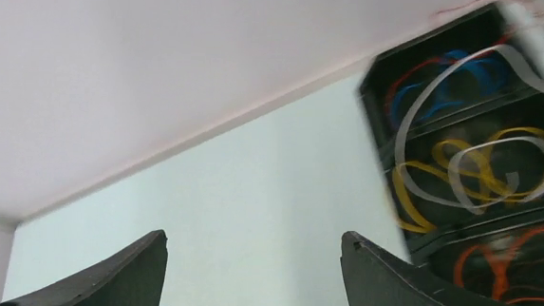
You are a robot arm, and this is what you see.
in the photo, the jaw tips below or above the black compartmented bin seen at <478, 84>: Below.
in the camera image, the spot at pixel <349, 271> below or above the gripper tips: Below.
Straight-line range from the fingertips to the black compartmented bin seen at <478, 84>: 40.6 cm.
